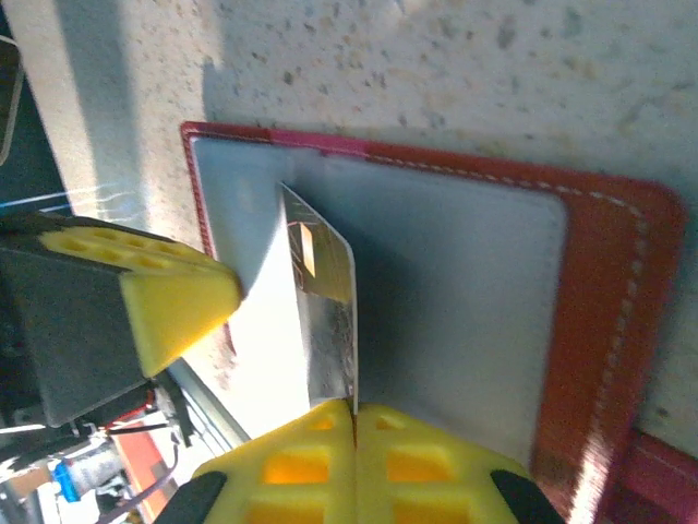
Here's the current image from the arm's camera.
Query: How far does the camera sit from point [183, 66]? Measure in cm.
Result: 15.9 centimetres
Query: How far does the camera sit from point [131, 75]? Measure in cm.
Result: 20.9 centimetres
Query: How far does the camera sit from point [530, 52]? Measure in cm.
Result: 6.3 centimetres
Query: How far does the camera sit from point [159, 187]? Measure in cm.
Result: 22.9 centimetres
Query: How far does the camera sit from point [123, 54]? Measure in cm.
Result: 20.7 centimetres
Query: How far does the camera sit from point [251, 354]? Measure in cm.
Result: 19.9 centimetres
